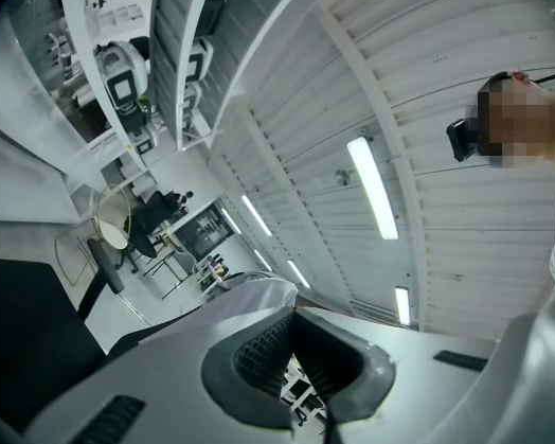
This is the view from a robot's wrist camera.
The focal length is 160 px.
(1) The spot at pixel 318,88 and the spot at pixel 426,318: which is further from the camera?
Solution: Between the spot at pixel 318,88 and the spot at pixel 426,318, the more distant from the lens is the spot at pixel 426,318.
(2) Between the spot at pixel 273,147 and the spot at pixel 260,179, what's the distance (metres)?
Solution: The straight-line distance between the spot at pixel 273,147 and the spot at pixel 260,179 is 1.03 m.
(3) Give the depth of the spot at pixel 273,147 relative to the camera. (Unit: metres)
Solution: The depth of the spot at pixel 273,147 is 2.77 m.
(4) The spot at pixel 260,179 or the spot at pixel 177,291: which one is nearer the camera?
Solution: In this photo, of the spot at pixel 260,179 and the spot at pixel 177,291, the one closer to the camera is the spot at pixel 177,291.
